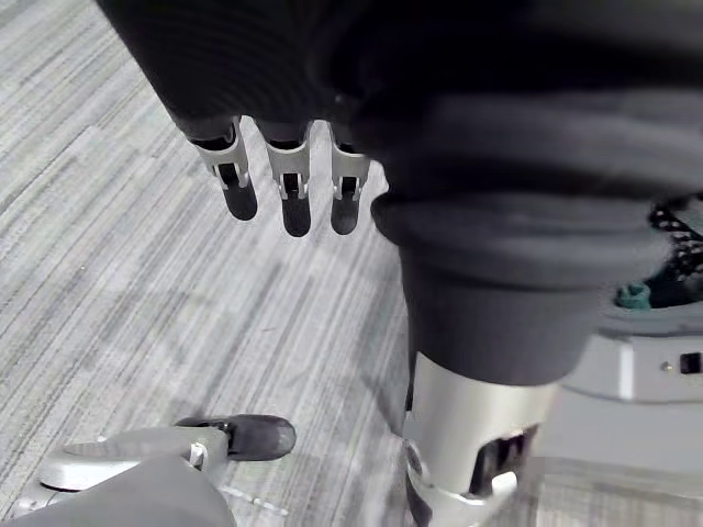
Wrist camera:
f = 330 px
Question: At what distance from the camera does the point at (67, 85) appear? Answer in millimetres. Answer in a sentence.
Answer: Seen from the camera, the point at (67, 85) lies at a depth of 621mm.

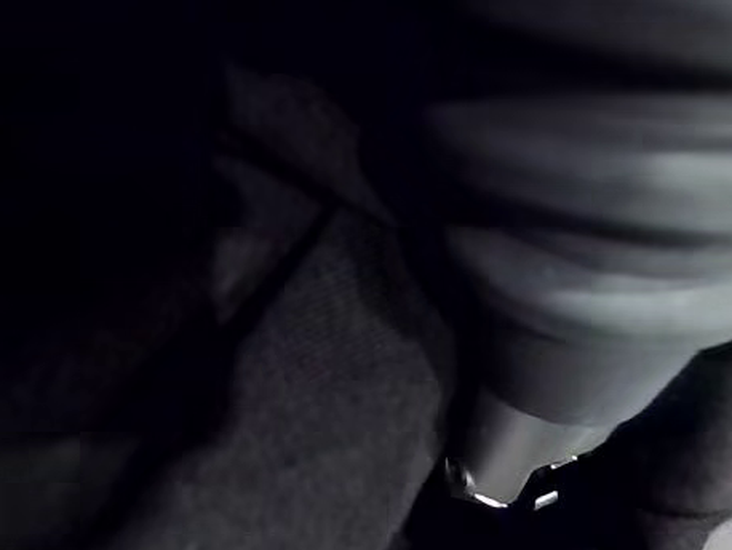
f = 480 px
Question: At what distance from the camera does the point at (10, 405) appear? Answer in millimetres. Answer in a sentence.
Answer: Seen from the camera, the point at (10, 405) lies at a depth of 70mm.

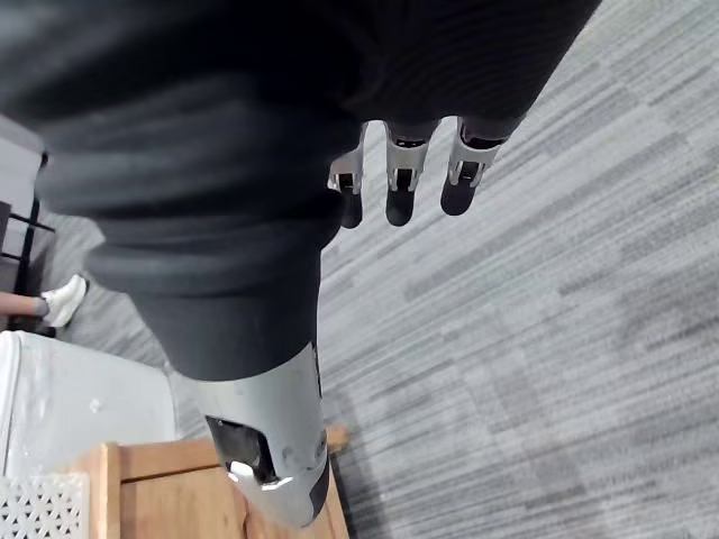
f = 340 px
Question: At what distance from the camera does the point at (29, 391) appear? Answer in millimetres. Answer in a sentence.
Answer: Seen from the camera, the point at (29, 391) lies at a depth of 728mm.

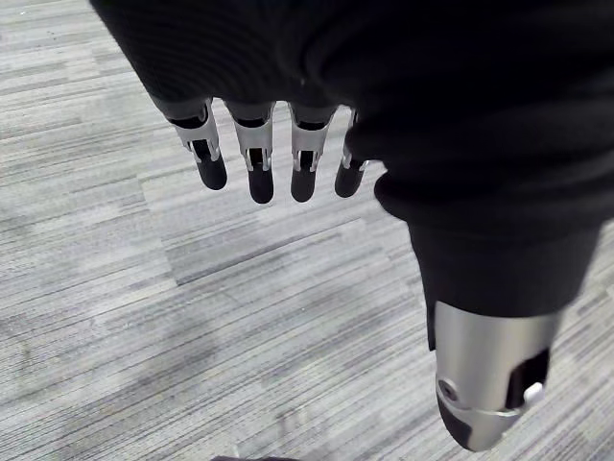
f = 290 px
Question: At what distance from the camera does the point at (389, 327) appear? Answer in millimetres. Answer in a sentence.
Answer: Seen from the camera, the point at (389, 327) lies at a depth of 596mm.

